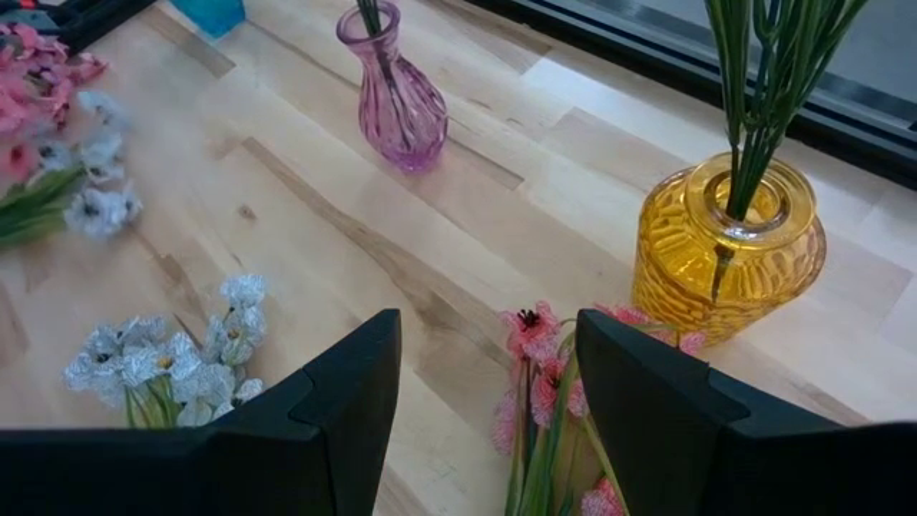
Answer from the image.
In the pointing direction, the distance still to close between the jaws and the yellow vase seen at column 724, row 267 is 7.1 cm.
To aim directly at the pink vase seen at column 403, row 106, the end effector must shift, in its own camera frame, up.
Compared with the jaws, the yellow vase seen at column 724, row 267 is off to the right.
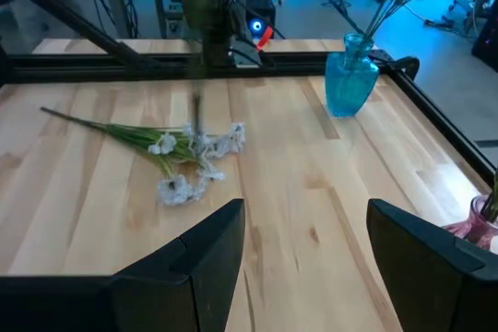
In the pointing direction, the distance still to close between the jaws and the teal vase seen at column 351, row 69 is 39.0 cm.
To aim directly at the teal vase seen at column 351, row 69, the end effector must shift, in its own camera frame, up.
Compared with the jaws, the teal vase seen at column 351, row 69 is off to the right.
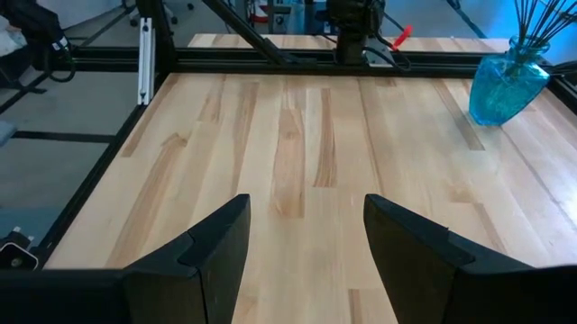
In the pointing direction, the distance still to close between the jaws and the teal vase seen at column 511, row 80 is 32.1 cm.
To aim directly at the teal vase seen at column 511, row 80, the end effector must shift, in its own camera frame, up.
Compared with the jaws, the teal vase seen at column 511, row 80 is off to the right.
